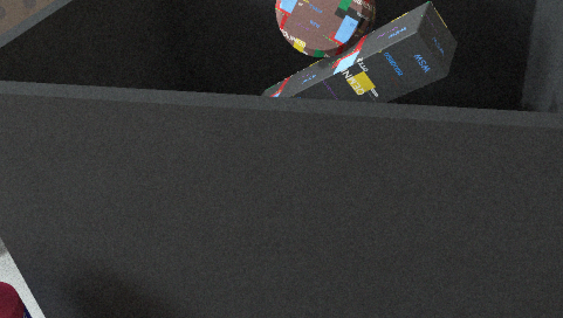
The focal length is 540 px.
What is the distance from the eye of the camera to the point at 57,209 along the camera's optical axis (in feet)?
1.22

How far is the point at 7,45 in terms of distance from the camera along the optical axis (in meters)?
0.38

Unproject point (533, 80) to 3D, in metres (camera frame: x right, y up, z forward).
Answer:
(0.227, 0.071, 0.469)

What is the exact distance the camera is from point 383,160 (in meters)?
0.28

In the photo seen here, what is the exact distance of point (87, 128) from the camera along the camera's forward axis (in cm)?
32.1

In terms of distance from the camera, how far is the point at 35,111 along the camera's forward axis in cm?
32.3

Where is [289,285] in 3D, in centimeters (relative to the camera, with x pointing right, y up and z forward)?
(0.6, -8.5, 36.3)

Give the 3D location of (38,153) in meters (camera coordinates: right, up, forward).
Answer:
(-0.147, 0.003, 0.344)

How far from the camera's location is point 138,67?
21.41 inches

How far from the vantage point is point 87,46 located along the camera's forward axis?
0.46 metres

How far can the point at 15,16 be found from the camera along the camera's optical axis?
836 millimetres

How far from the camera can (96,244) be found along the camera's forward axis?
38.6cm
